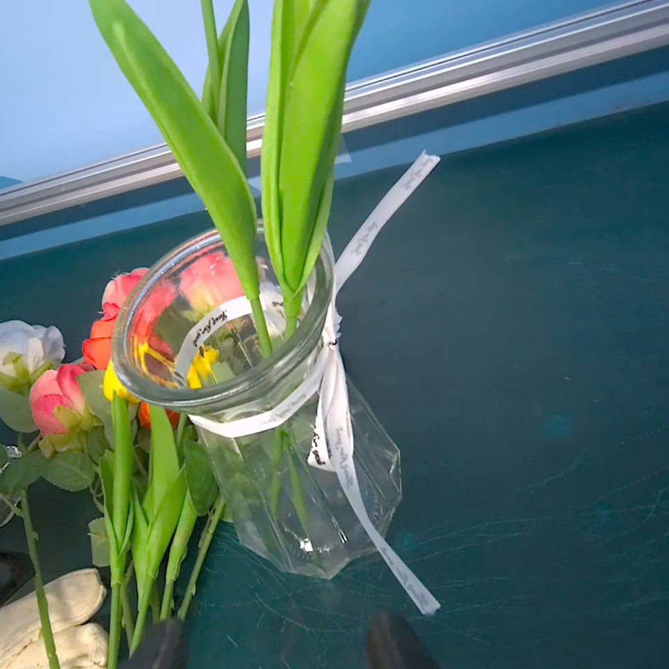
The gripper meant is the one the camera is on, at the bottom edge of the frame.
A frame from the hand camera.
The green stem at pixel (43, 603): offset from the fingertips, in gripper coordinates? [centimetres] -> 15.5 cm left / 17.7 cm down / 15.8 cm forward
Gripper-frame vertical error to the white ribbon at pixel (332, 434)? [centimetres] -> 2.2 cm down
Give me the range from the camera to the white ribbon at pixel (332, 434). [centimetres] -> 20.8 cm
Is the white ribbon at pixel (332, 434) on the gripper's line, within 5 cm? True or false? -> true
